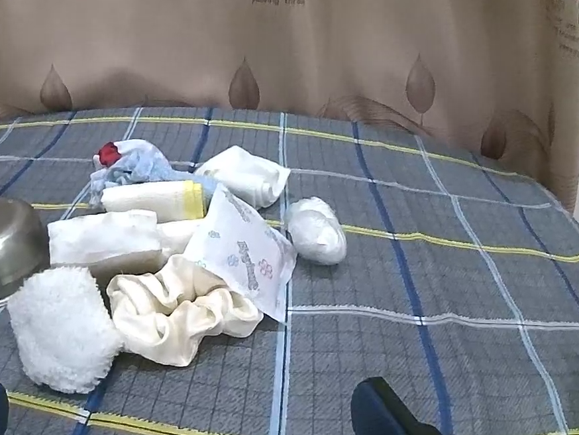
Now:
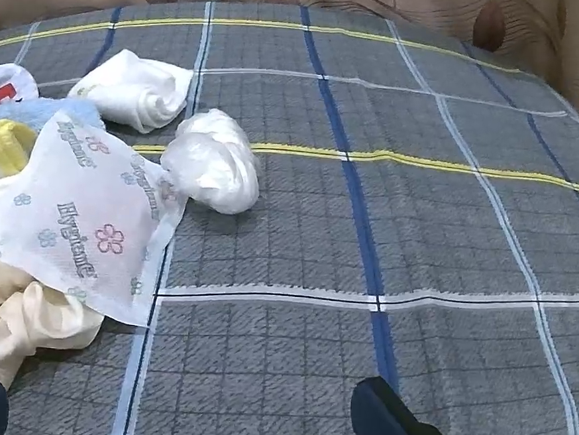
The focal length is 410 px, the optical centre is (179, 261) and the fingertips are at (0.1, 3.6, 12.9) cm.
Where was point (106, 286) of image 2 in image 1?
[263, 297]
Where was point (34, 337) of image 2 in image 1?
[228, 319]
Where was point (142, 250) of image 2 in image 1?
[278, 281]
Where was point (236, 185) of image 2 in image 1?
[339, 243]
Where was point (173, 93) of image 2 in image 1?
[277, 183]
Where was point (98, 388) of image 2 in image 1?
[259, 361]
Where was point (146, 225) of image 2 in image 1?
[279, 266]
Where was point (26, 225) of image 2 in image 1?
[219, 251]
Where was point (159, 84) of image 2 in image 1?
[269, 176]
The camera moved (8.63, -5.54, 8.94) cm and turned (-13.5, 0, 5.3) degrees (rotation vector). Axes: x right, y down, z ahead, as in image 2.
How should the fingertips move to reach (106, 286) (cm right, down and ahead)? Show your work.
Same point in image 1: (263, 297)
Lens distortion: small
With the camera's turn undone = (263, 297) rotated by (13.5, 0, -5.3) degrees = (262, 192)
Disparity in x = 262 − 106 = 156 px
Pixels from centre = 262 − 179 = 83 px
Depth = (focal length × move right − pixels from centre × move ahead) ÷ disparity = (410 × 8.63 − 83 × 8.94) ÷ 156 = (3538.3 − 742.02) ÷ 156 = 2796.28 ÷ 156 = 17.9 cm
Right of the camera = (x − centre x) × depth ÷ focal length = (106 − 179) × 17.9 ÷ 410 = -3.2 cm
Down from the camera = (y − centre y) × depth ÷ focal length = (286 − 261) × 17.9 ÷ 410 = 1.1 cm
Offset = (right, down, depth) − fingertips = (-3.2, 1.1, 17.9) − (0.1, 3.6, 12.9) = (-3.3, -2.5, 5.0) cm
Between the fingers? no
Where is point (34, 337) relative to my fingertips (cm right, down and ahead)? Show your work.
Same point in image 1: (228, 319)
Lens distortion: small
With the camera's turn undone = (228, 319) rotated by (13.5, 0, -5.3) degrees = (228, 217)
Disparity in x = 228 − 34 = 194 px
Pixels from centre = 228 − 179 = 49 px
Depth = (focal length × move right − pixels from centre × move ahead) ÷ disparity = (410 × 8.63 − 49 × 8.94) ÷ 194 = (3538.3 − 438.06) ÷ 194 = 3100.24 ÷ 194 = 16.0 cm
Right of the camera ≈ -6.0 cm
Down from the camera ≈ 3.2 cm
Offset = (right, down, depth) − fingertips = (-6.0, 3.2, 16.0) − (0.1, 3.6, 12.9) = (-6.1, -0.4, 3.1) cm
Between the fingers? no
